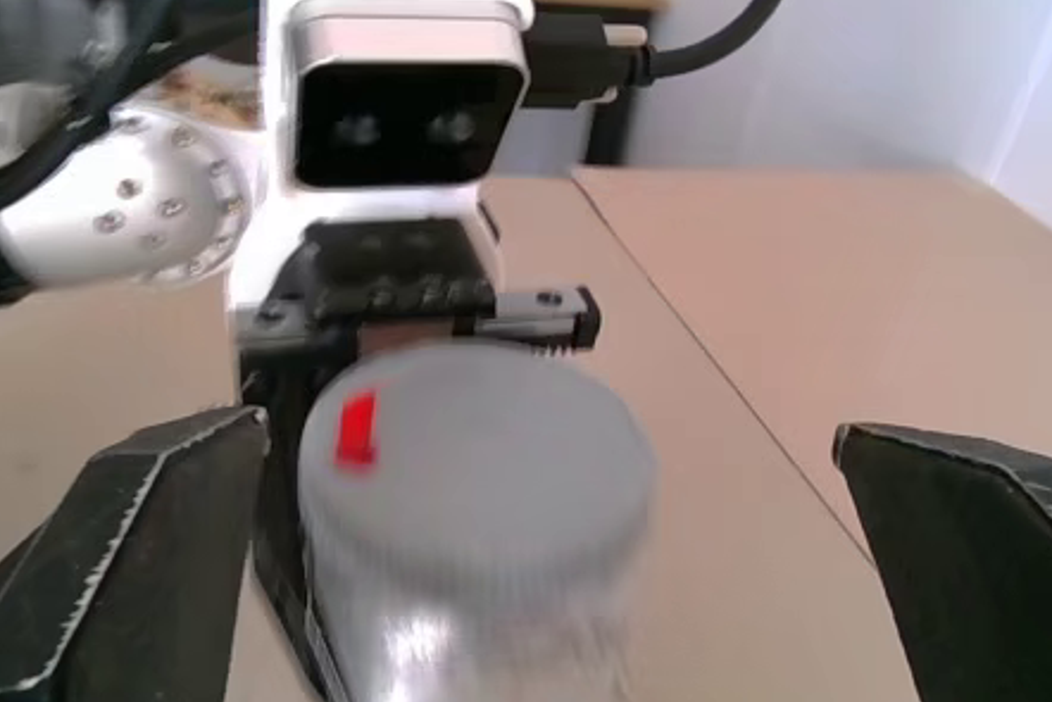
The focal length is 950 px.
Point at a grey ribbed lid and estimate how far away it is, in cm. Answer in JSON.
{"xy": [503, 491], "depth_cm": 11.7}
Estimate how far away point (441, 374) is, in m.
0.136
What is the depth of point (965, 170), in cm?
89.1
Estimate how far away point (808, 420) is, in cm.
50.8
